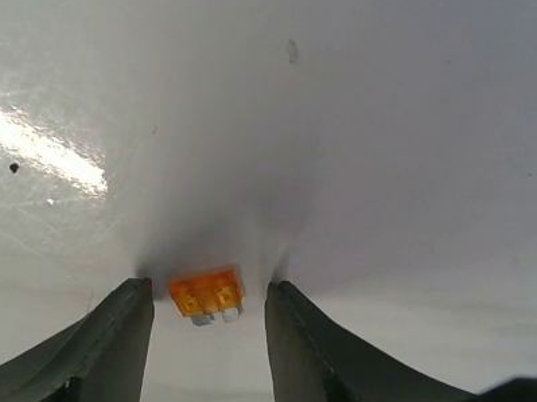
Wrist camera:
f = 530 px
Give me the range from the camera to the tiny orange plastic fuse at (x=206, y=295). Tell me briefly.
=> Looking through the camera, the tiny orange plastic fuse at (x=206, y=295) is about 14.9 cm away.
